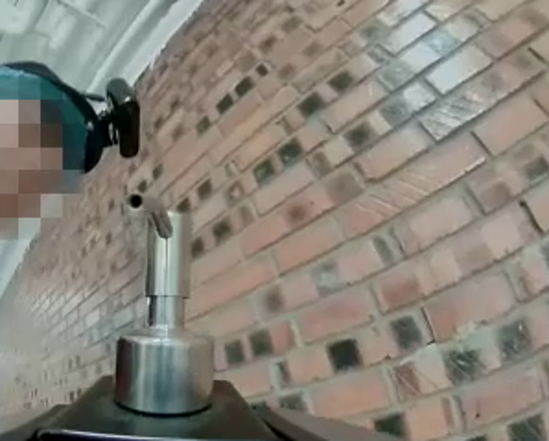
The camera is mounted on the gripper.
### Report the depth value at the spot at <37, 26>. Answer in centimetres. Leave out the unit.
80.7

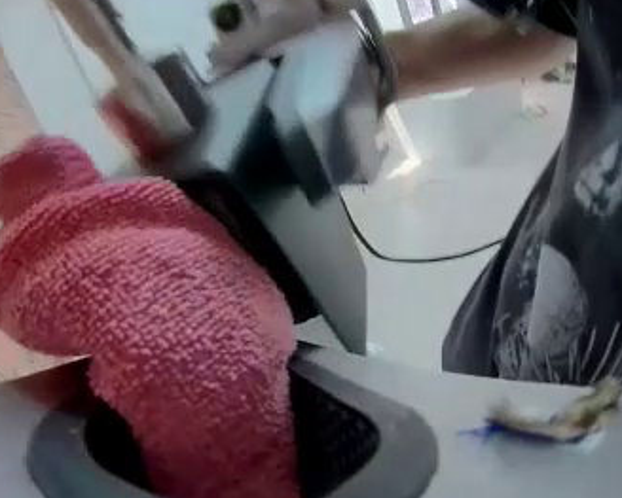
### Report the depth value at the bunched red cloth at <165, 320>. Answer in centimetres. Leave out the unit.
6.5

